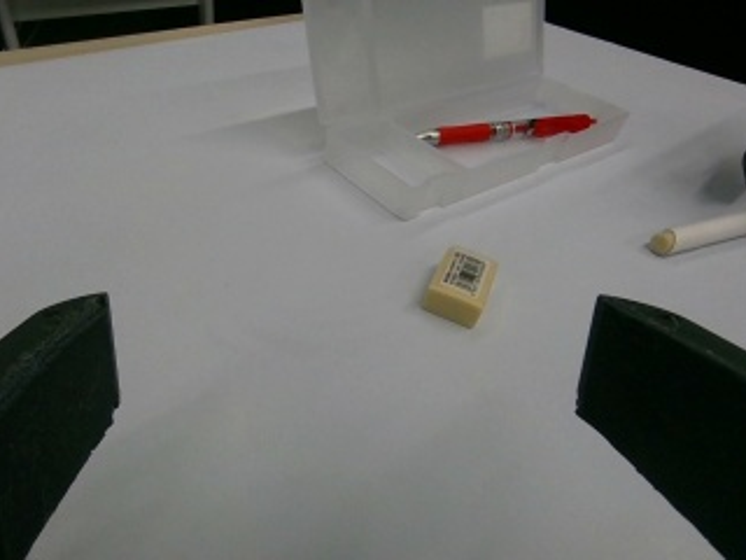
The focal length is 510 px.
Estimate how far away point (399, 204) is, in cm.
25.6
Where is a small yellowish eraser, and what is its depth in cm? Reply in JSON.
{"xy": [455, 297], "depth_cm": 20.1}
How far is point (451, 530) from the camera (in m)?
0.146
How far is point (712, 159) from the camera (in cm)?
34.1
